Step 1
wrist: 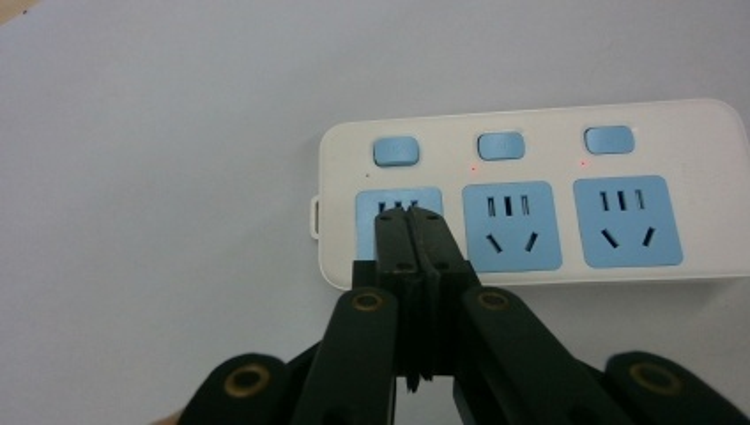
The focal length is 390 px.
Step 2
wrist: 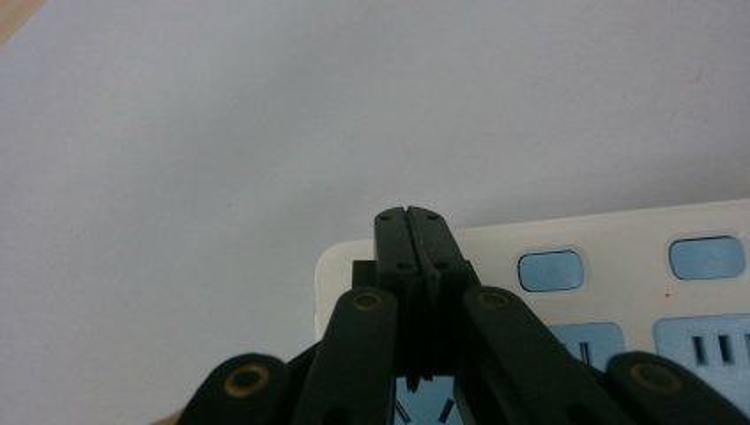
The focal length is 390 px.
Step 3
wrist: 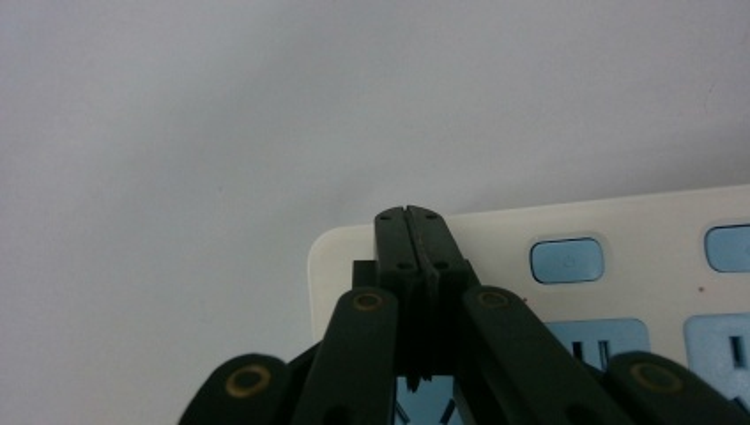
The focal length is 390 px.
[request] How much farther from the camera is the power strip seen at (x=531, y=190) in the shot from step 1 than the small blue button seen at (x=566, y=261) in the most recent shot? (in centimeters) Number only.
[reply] 4.6
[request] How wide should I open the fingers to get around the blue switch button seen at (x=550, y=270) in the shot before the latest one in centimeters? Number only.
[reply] 1.2
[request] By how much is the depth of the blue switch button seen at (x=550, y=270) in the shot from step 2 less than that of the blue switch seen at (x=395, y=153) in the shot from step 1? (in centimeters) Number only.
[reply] 4.2
